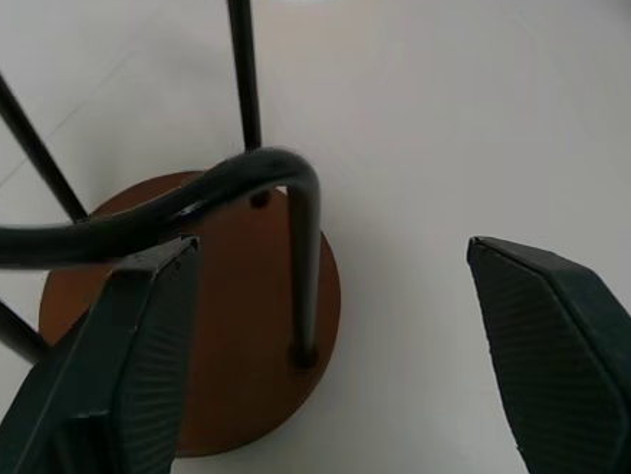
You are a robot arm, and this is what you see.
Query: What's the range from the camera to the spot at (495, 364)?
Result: Depth: 9.6 cm.
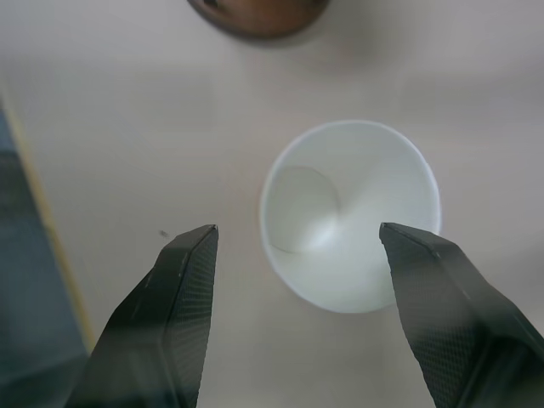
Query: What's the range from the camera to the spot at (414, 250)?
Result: Depth: 8.2 cm.
